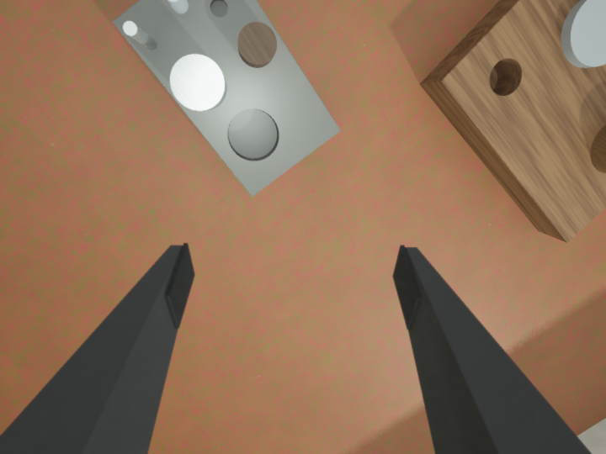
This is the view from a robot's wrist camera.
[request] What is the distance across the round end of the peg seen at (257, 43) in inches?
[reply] 1
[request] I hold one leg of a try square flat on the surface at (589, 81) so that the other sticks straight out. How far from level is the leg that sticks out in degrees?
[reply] 90
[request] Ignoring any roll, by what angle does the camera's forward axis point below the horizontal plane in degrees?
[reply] 71
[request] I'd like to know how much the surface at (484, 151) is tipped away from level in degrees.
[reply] 90
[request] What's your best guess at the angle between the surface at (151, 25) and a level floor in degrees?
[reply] 0
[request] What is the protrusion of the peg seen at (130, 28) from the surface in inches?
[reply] 2
